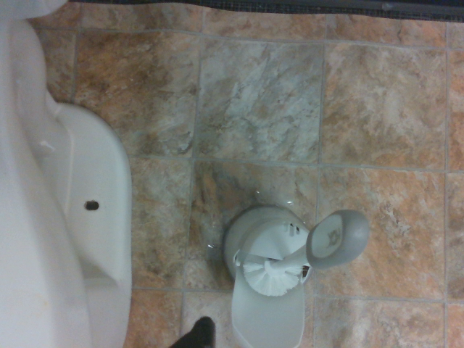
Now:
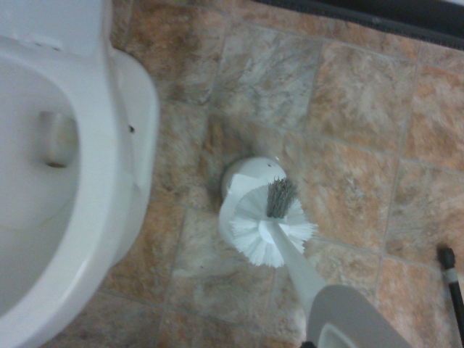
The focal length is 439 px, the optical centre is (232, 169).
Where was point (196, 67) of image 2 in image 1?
[169, 106]
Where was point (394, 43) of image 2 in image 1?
[413, 31]
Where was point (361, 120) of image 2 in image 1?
[390, 135]
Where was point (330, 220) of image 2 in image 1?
[374, 269]
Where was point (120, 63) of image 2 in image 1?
[71, 119]
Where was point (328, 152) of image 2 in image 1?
[356, 184]
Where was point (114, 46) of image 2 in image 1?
[57, 100]
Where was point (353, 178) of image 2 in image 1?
[392, 209]
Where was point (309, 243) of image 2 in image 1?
[352, 307]
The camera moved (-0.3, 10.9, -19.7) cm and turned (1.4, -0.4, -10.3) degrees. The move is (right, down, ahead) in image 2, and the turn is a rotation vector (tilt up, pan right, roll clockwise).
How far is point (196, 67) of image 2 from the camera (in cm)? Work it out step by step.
Match in image 1: (169, 106)
Lens distortion: small
With the camera's turn undone = (169, 106) rotated by (-1.4, 0.4, 10.3) degrees = (184, 107)
Parallax in y = 107 - 67 = 40 px
Pixels from centre = 107 - 169 = -62 px
Depth = (focal length · move down - pixels from centre · move ahead) / parallax = (439 · 10.9 - (-62) · (-19.7)) / 40 = (4785.1 - 1221.4) / 40 = 3563.7 / 40 = 89.1 cm
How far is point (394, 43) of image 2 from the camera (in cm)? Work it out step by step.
Match in image 1: (413, 31)
Lens distortion: small
With the camera's turn undone = (413, 31) rotated by (-1.4, 0.4, 10.3) degrees = (436, 77)
Parallax in x = 436 - 394 = 42 px
Pixels from centre = 436 - 232 = 204 px
Depth = (focal length · move right - pixels from centre · move ahead) / parallax = (439 · (-0.3) - 204 · (-19.7)) / 42 = (-131.7 - (-4018.8)) / 42 = 3887.1 / 42 = 92.5 cm
